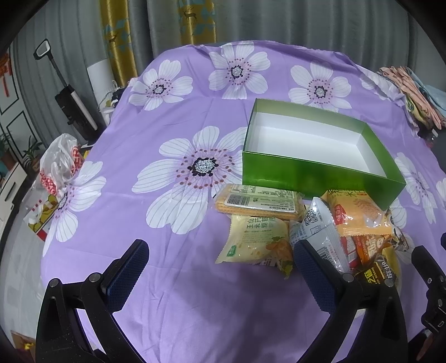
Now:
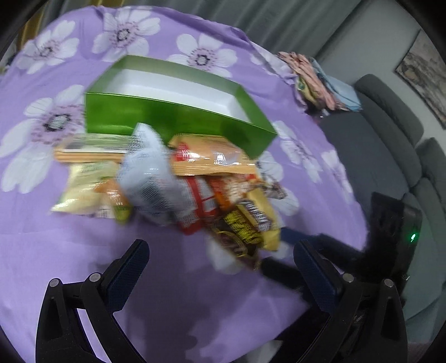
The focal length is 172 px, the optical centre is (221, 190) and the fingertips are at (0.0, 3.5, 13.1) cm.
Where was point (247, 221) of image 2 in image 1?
[379, 277]
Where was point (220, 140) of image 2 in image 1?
[365, 200]
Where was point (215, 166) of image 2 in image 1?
[364, 228]
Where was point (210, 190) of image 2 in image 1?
[354, 245]
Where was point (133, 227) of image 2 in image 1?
[296, 278]
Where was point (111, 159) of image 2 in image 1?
[276, 216]
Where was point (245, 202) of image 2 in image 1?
[381, 259]
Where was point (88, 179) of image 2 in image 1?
[257, 235]
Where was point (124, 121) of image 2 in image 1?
[279, 176]
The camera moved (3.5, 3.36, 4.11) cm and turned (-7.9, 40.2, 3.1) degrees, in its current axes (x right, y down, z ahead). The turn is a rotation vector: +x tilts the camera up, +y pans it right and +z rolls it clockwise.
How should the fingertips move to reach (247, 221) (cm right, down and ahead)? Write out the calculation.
In image 1: (379, 277)
Lens distortion: too large to triangulate
Estimated depth ≈ 14.6 cm
Right of the camera = (x - centre x) × depth / focal length = (247 - 221) × 14.6 / 172 = 2.2 cm
Down from the camera = (y - centre y) × depth / focal length = (221 - 190) × 14.6 / 172 = 2.6 cm
Offset = (right, down, depth) - fingertips = (2.2, 2.6, 14.6) - (0.0, 3.5, 13.1) = (2.2, -0.9, 1.5) cm
Would the fingertips close on that exact spot? no
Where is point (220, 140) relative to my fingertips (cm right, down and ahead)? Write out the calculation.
In image 1: (365, 200)
Lens distortion: too large to triangulate
Estimated depth ≈ 18.1 cm
Right of the camera = (x - centre x) × depth / focal length = (220 - 221) × 18.1 / 172 = -0.1 cm
Down from the camera = (y - centre y) × depth / focal length = (140 - 190) × 18.1 / 172 = -5.3 cm
Offset = (right, down, depth) - fingertips = (-0.1, -5.3, 18.1) - (0.0, 3.5, 13.1) = (-0.1, -8.8, 5.0) cm
Would the fingertips close on that exact spot? no
